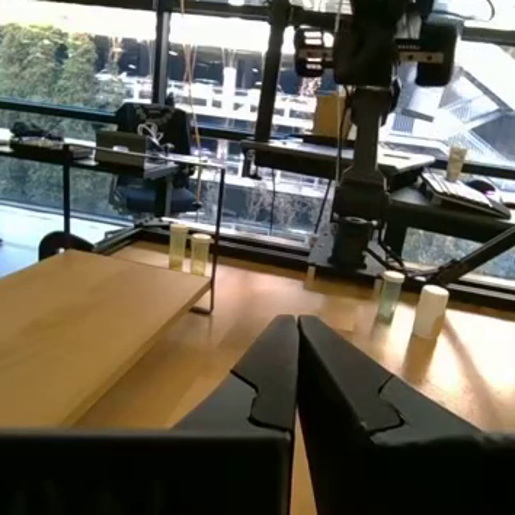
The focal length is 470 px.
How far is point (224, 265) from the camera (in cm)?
80.2
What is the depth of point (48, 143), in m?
2.455
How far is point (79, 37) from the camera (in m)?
3.406
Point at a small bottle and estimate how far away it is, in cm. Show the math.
Pixel: (393, 277)
Endpoints: (385, 321), (394, 272)
Apparent size = √((394 − 385)² + (321 − 272)²) = 50 px
Physical size ≈ 7.0 cm
Distance from the camera = focal length × physical size ÷ apparent size = 470 × 7.0 ÷ 50 = 65.8 cm
